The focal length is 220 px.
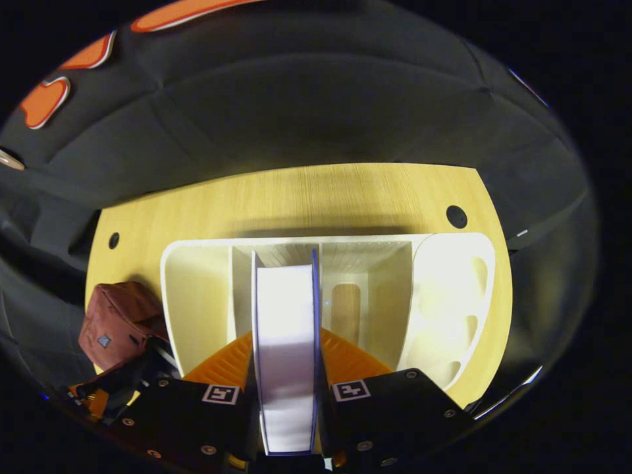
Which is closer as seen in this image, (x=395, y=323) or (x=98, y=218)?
(x=395, y=323)

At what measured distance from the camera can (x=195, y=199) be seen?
0.393m

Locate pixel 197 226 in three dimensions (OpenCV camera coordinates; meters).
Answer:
(-0.236, -0.025, 0.377)

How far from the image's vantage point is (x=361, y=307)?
0.310m

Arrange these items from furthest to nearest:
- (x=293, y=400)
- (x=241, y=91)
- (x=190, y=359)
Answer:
(x=190, y=359), (x=241, y=91), (x=293, y=400)

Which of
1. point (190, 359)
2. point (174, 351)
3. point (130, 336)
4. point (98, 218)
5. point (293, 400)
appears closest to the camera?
point (293, 400)

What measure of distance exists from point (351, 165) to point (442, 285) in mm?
321

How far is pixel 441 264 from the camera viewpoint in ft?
0.558

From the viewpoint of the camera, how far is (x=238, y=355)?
0.317 feet

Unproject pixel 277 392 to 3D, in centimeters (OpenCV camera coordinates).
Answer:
(-1.6, 9.5, 8.3)

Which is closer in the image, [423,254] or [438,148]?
[423,254]

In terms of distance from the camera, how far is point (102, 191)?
0.890ft

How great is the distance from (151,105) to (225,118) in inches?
3.35

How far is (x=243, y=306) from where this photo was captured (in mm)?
181

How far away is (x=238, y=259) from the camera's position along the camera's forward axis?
181 mm

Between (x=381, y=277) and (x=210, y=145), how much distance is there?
298 millimetres

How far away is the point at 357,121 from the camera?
211 millimetres

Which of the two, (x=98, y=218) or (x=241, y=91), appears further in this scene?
(x=98, y=218)

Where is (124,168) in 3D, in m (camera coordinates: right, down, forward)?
(-0.305, -0.135, 0.223)

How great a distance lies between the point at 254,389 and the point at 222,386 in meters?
0.018

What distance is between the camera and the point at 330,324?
0.306 metres

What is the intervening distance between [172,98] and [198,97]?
1.05 inches

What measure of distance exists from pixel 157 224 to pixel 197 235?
12.7 centimetres
